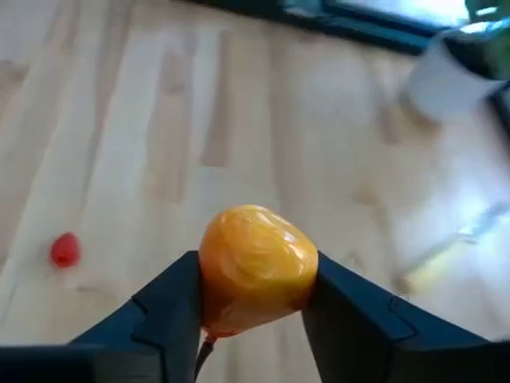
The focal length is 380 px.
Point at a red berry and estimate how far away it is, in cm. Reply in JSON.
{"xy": [64, 248], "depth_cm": 29.8}
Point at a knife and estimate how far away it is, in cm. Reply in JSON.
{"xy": [444, 257], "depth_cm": 38.6}
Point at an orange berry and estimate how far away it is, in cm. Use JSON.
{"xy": [258, 263], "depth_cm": 8.3}
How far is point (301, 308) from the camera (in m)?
0.092
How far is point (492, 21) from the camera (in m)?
0.366
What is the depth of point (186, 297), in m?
0.077
